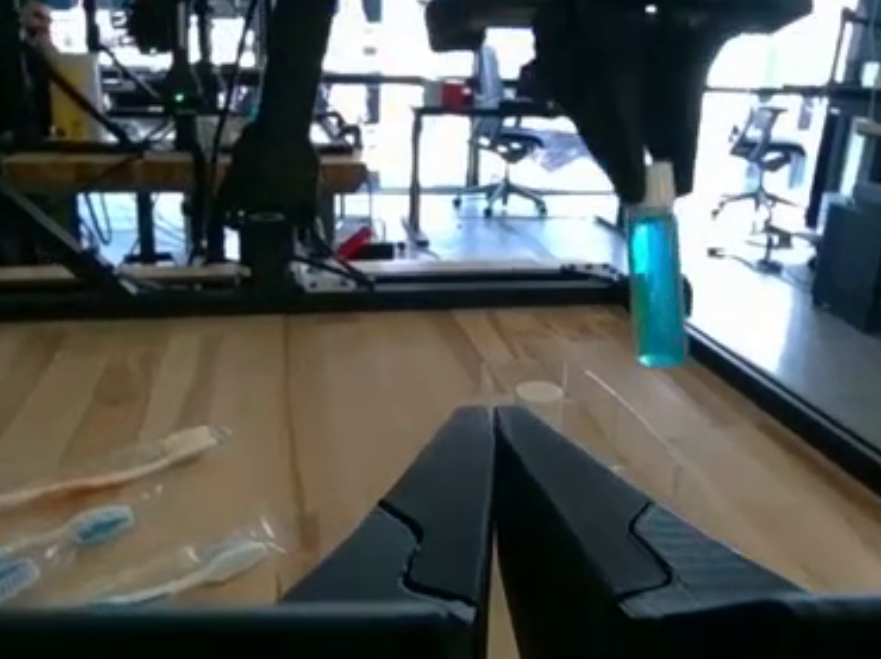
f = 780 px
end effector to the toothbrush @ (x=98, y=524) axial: 0.24 metres.
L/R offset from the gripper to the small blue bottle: Right 0.09 metres.
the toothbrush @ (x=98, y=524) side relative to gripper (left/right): Left.
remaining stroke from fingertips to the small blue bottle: 0.24 metres.
